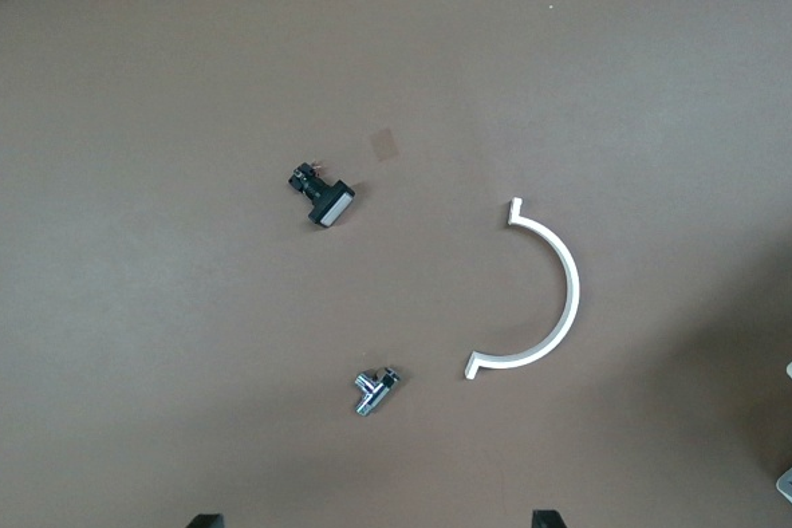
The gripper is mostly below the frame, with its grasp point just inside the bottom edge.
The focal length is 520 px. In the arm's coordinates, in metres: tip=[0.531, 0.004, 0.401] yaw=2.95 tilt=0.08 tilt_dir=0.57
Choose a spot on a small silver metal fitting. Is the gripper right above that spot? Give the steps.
Small silver metal fitting: at (375, 391)
Going straight down, the gripper lands at: (427, 330)
Offset right in the image: about -0.056 m
Offset up in the image: about -0.064 m
Image right, in the arm's axes = (cos(yaw), sin(yaw)) = (cos(2.95), sin(2.95)) = (-0.982, 0.190)
Image up, in the arm's axes = (-sin(yaw), cos(yaw)) = (-0.190, -0.982)
Move = offset right * image right + offset up * image up = -0.056 * (-0.982, 0.190) + (-0.064) * (-0.190, -0.982) = (0.067, 0.052) m
Target = tip + move = (0.531, 0.004) + (0.067, 0.052) = (0.598, 0.056) m
Length of the move = sqrt(0.067^2 + 0.052^2) = 0.085 m
Lined up (within 0.02 m)? 0.085 >= 0.02, so no
